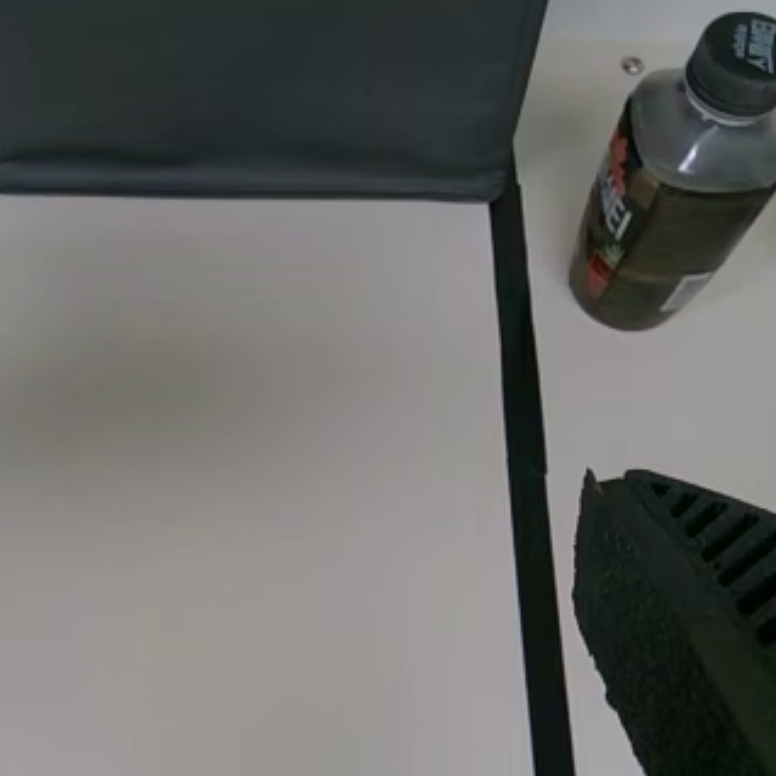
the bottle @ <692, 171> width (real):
7.2 cm
